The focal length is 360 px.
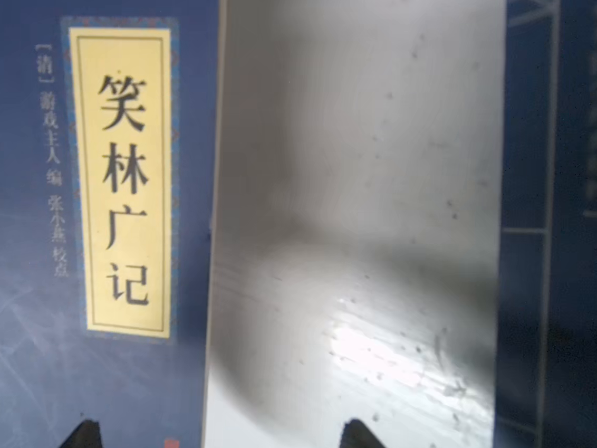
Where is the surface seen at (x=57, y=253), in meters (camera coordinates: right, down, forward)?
(-0.081, 0.009, 0.105)

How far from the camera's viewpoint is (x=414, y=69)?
123mm

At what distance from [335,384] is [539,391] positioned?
0.065m

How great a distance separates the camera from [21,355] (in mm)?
112

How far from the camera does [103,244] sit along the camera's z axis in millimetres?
105

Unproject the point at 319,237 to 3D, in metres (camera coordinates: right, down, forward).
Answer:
(0.007, 0.005, 0.145)

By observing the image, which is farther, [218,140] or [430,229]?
[430,229]

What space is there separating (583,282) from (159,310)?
0.370 feet

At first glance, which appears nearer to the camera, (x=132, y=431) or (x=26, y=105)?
(x=26, y=105)

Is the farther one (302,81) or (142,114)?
(302,81)

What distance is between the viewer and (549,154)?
10.2 centimetres

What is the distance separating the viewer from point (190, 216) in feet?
0.348

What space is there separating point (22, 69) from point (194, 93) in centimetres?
5.5

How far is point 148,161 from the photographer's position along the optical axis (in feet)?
0.335

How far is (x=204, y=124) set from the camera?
0.331ft

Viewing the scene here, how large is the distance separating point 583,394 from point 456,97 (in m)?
0.078

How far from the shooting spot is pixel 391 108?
12.7cm

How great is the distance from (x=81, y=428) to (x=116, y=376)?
0.041 metres

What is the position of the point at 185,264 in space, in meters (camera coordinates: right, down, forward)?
(-0.036, 0.012, 0.109)

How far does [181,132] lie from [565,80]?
0.095 m

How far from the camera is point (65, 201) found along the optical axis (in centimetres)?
10.2
